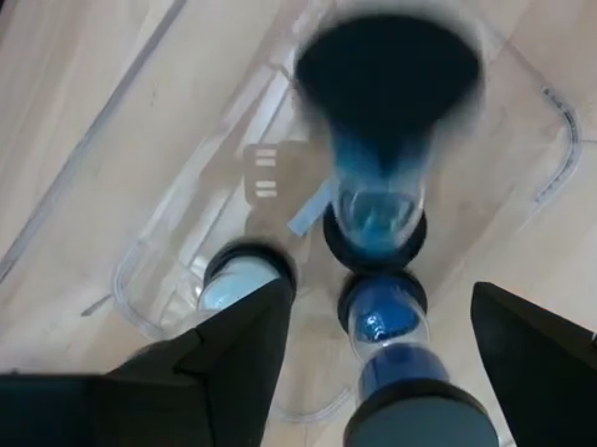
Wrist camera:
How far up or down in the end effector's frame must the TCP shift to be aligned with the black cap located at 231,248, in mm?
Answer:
down by 23mm
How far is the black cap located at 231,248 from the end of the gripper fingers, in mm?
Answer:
approximately 112mm
